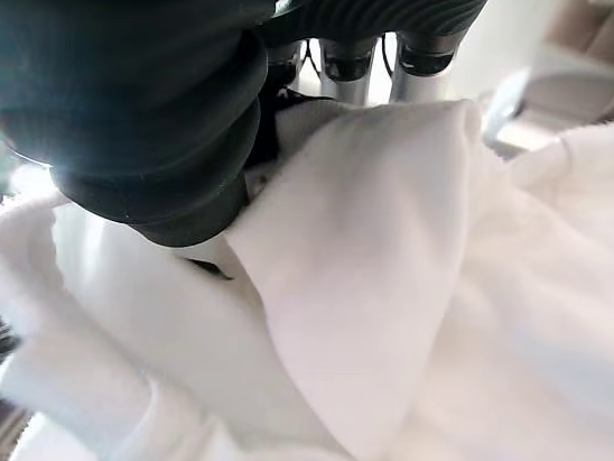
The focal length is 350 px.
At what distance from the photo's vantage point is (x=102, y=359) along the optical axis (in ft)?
0.26

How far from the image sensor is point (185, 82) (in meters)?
0.04

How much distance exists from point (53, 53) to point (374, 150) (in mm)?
75

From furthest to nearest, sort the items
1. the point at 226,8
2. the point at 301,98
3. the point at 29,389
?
the point at 301,98 → the point at 29,389 → the point at 226,8

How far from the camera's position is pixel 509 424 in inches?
4.42

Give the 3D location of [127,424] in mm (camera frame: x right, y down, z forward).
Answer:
(-40, 44, 76)

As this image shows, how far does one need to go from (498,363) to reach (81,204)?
130mm

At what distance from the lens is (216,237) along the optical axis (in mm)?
91

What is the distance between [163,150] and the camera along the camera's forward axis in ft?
0.16

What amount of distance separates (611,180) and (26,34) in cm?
23.3

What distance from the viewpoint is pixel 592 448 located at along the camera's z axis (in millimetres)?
113

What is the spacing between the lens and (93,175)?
0.171ft

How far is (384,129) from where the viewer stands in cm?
9.9

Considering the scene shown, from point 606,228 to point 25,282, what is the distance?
22.7cm

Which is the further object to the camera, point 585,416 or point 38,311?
point 585,416

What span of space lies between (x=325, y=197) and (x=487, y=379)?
83mm

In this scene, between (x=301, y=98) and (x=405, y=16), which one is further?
(x=301, y=98)

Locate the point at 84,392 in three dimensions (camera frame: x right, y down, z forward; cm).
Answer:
(-5.0, 3.6, 7.5)

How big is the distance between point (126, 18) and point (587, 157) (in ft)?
0.71

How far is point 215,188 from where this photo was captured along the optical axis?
0.204 feet

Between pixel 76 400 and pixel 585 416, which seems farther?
pixel 585 416

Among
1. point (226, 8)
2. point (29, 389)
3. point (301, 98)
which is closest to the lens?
point (226, 8)

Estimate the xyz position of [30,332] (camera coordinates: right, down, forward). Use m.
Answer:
(-0.062, 0.023, 0.076)
